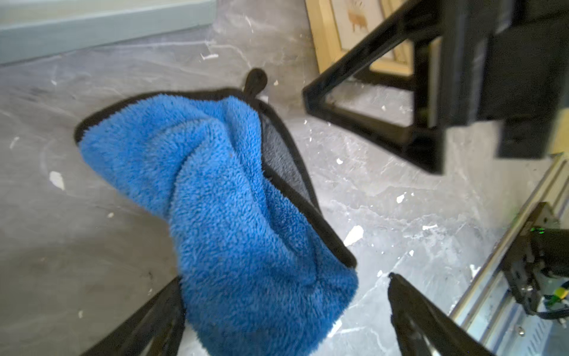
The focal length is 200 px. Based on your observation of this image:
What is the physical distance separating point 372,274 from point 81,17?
282mm

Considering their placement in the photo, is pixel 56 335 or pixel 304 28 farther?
pixel 304 28

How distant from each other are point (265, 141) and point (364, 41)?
0.244 feet

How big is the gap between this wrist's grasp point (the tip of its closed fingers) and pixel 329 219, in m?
0.093

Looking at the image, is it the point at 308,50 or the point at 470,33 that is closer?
the point at 470,33

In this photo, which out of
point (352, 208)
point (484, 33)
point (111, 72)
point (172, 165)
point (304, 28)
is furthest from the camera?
point (304, 28)

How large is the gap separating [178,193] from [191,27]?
0.141 meters

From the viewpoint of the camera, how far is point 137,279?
0.118 metres

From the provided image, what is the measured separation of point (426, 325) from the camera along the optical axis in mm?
71

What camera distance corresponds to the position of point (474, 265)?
24.9 cm

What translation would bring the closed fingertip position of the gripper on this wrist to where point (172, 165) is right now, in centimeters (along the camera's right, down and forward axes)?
(-5.7, -5.4, 0.6)

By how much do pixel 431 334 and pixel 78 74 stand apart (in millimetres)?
220

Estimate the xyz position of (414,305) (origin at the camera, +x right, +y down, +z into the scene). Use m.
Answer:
(0.050, 0.048, 0.076)

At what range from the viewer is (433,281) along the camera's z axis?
215 mm

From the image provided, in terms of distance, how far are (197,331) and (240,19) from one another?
21.8 centimetres

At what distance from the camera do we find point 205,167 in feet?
0.325

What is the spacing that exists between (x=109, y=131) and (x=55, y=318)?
0.312ft

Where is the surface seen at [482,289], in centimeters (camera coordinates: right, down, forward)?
(24.2, 13.3, 24.2)

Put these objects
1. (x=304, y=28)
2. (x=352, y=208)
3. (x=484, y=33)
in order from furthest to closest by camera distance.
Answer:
(x=304, y=28) → (x=352, y=208) → (x=484, y=33)

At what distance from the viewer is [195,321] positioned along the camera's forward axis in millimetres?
83

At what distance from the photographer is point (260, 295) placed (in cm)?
8.8

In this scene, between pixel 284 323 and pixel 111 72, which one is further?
pixel 111 72

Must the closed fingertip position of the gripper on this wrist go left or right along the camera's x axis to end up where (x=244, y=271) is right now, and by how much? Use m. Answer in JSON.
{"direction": "left", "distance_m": 0.018}

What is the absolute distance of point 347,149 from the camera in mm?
203

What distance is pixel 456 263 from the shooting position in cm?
23.5

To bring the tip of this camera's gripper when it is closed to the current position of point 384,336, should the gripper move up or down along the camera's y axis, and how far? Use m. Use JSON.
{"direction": "down", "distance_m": 0.085}

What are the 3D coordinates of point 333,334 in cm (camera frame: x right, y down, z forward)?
(3.9, 12.0, 15.8)
